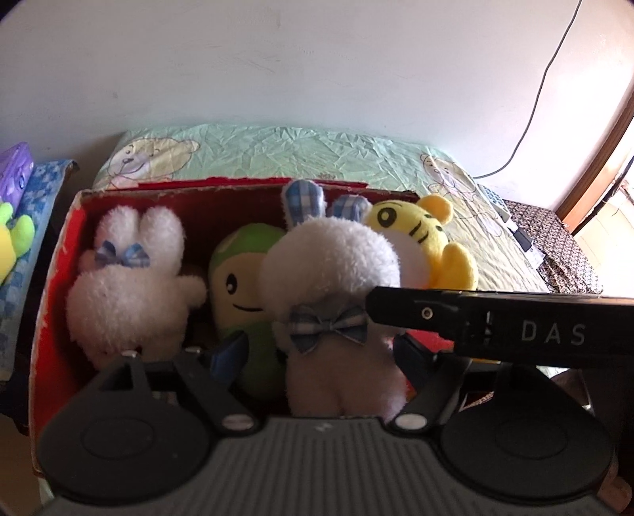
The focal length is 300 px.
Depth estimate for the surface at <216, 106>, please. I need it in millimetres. Roughly 484 millimetres.
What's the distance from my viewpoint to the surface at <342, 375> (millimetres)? Roughly 138 millimetres.
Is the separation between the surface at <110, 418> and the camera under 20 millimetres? No.
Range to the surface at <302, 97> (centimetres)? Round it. Roughly 52 centimetres.
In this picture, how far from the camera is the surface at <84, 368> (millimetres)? Roughly 134 millimetres.
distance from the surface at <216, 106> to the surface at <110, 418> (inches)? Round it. Roughly 23 inches.
